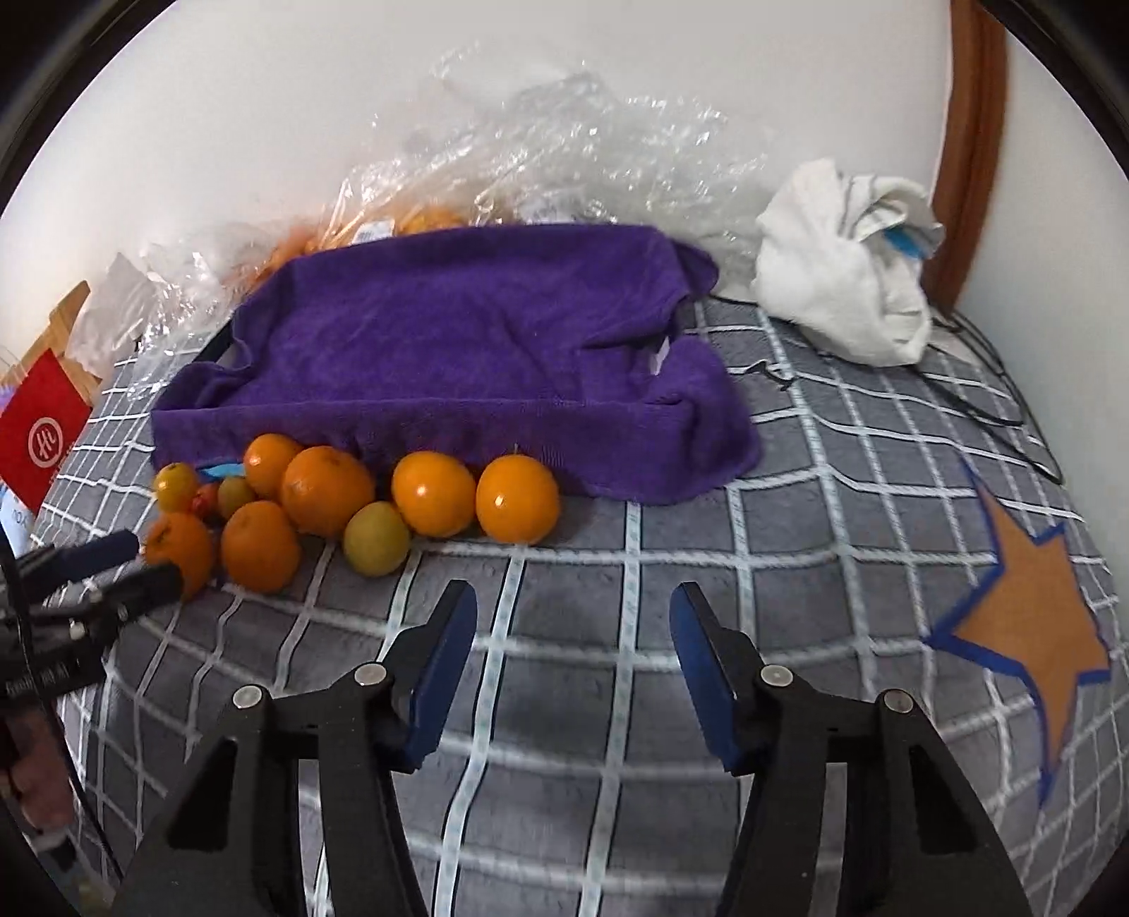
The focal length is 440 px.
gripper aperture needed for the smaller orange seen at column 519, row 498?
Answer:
1.2 inches
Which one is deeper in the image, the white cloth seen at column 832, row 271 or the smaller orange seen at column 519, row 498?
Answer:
The white cloth
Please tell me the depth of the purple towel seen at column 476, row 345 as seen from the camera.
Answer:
9.5 inches
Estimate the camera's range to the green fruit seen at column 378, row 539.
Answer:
5.9 inches
